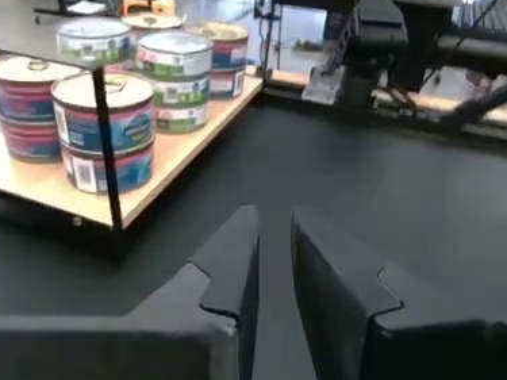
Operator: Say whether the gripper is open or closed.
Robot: Slightly open
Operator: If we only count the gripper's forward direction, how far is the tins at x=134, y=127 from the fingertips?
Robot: 25.6 cm.
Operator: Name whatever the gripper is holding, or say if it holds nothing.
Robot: Nothing
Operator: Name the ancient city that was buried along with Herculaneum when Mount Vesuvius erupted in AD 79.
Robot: Pompeii was buried along with Herculaneum in that eruption.
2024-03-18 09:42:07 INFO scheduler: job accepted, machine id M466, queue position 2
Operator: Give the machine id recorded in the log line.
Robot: The machine id is M466.
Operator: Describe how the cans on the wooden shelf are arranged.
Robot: The cans are upright, and many are stacked on top of one another.
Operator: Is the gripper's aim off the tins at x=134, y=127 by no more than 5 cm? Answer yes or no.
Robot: No.
